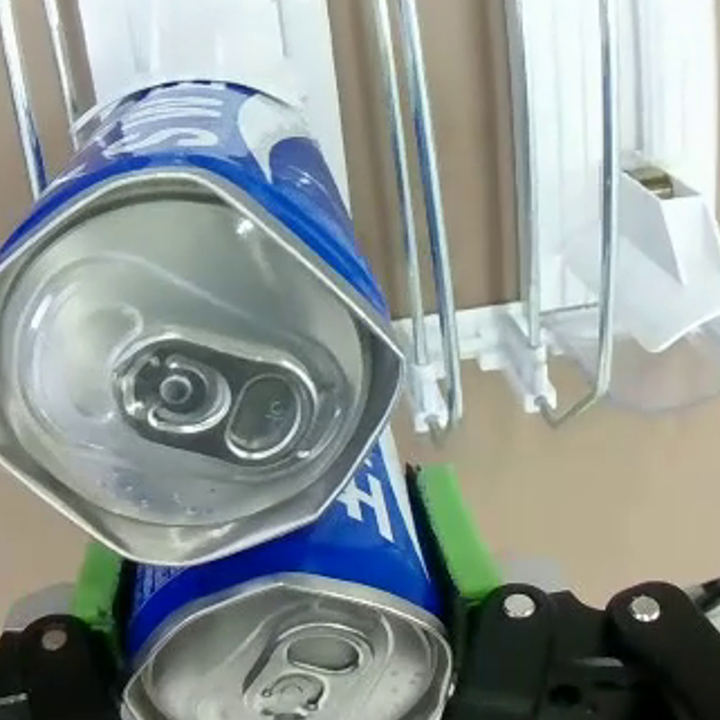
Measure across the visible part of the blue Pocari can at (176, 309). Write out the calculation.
Physical size: about 4.9 cm
Opposite edges: (34, 209), (370, 446)
Size in the image = sqrt((370 - 34)^2 + (446 - 209)^2) = 411 px
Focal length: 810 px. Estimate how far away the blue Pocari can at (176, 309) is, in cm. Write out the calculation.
Distance from the camera = focal length * physical size / size in the image = 810 * 4.9 / 411 = 9.7 cm
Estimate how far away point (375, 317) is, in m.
0.093
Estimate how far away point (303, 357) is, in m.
0.095
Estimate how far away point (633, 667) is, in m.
0.091
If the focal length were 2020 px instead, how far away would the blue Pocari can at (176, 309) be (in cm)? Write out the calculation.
Distance from the camera = focal length * physical size / size in the image = 2020 * 4.9 / 411 = 24.1 cm
